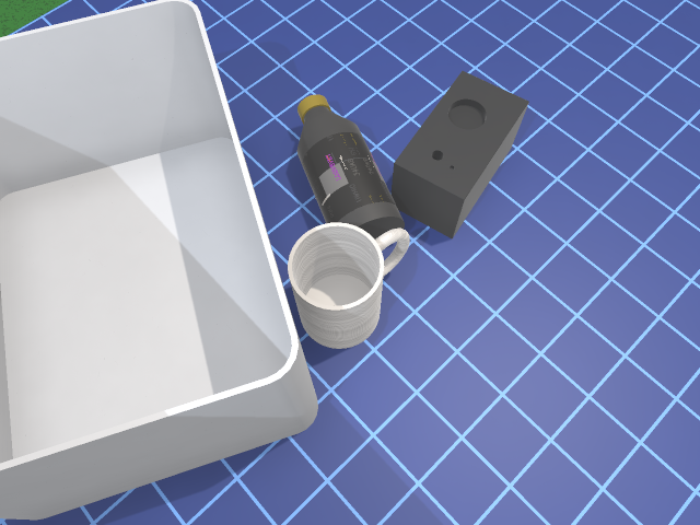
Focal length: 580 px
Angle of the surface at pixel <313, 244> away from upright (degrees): 0
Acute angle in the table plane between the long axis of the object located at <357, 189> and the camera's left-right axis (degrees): 69
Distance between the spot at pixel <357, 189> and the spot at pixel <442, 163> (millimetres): 74
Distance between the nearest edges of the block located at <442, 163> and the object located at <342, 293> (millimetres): 45
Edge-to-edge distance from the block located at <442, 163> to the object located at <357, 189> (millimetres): 5
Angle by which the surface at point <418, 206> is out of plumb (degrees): 0
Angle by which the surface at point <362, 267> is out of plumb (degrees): 0
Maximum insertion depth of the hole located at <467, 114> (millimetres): 8
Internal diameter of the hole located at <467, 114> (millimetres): 33
